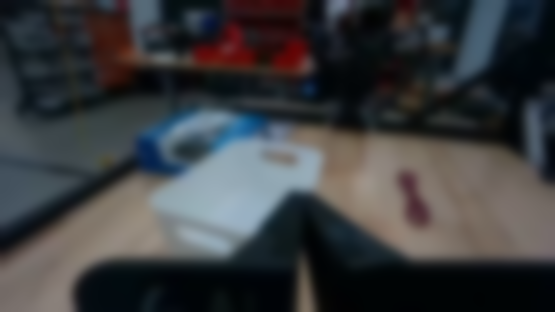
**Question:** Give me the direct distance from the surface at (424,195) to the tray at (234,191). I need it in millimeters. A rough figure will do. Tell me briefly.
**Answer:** It comes to 299 millimetres.

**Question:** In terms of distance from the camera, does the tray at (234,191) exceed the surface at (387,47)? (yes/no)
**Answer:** no

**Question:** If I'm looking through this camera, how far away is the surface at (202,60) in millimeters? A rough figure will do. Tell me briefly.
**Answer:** About 2480 millimetres.

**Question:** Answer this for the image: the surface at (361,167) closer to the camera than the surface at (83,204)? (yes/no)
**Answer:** no

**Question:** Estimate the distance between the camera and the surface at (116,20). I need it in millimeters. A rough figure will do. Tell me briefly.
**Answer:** It's roughly 4375 millimetres from the lens.

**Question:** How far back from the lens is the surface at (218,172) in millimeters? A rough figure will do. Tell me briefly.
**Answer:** I'd say 370 millimetres.

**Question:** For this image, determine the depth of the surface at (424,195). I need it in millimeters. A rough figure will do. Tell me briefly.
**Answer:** 446 millimetres.

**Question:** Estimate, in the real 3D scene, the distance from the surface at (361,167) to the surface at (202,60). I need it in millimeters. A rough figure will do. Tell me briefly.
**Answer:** My estimate is 2300 millimetres.

